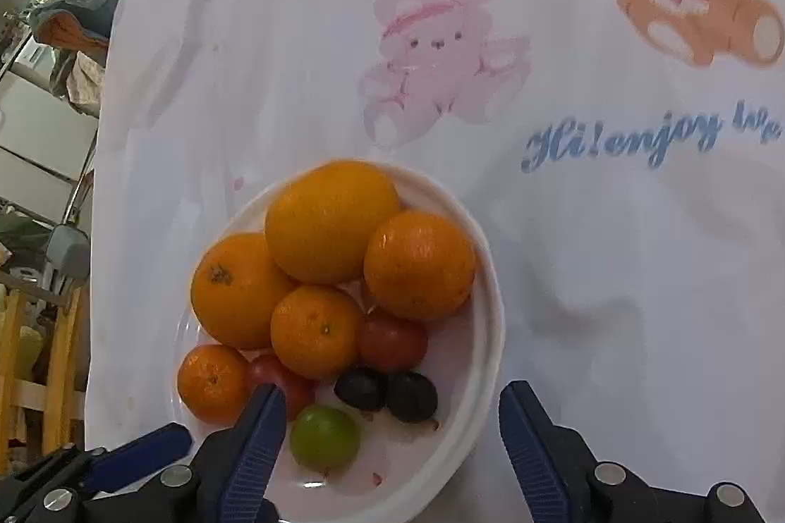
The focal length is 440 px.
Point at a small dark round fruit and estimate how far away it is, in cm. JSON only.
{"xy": [411, 395], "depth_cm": 17.3}
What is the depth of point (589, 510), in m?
0.07
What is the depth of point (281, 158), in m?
0.27
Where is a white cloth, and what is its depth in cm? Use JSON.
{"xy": [748, 302], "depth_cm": 12.3}
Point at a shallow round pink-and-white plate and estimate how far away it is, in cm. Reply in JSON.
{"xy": [403, 464], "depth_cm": 17.1}
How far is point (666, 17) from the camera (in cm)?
16.6
